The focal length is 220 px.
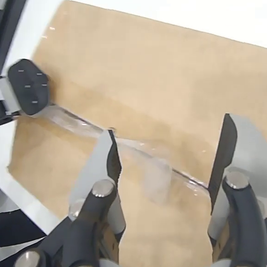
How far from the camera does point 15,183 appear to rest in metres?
0.564

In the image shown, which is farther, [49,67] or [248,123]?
[49,67]

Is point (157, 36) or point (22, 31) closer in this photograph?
point (157, 36)

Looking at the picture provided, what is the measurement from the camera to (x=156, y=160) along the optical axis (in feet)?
0.639

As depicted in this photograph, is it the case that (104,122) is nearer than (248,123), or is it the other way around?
(248,123)

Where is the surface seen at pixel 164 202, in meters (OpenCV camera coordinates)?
(0.027, 0.060, 0.195)

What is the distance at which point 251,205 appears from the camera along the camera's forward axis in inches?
2.83

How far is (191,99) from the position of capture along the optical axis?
184mm

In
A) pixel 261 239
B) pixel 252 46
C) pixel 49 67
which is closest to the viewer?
pixel 261 239

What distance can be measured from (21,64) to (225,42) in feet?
0.694

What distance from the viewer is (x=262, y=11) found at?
0.977ft

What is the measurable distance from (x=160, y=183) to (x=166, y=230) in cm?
4.0

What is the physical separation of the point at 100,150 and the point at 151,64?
0.127 metres

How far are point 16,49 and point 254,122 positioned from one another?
25.18 inches

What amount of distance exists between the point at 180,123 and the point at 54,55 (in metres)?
0.181

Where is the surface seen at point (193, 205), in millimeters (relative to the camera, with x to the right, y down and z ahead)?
(49, 60, 181)

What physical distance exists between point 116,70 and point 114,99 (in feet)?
0.099

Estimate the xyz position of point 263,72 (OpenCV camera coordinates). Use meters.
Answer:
(0.101, -0.047, 0.158)

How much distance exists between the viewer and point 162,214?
0.644ft

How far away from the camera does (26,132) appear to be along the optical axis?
0.306 metres

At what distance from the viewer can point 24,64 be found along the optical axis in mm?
254

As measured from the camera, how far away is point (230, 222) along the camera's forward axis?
2.89 inches

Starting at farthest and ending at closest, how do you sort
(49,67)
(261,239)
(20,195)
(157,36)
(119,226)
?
1. (20,195)
2. (49,67)
3. (157,36)
4. (119,226)
5. (261,239)
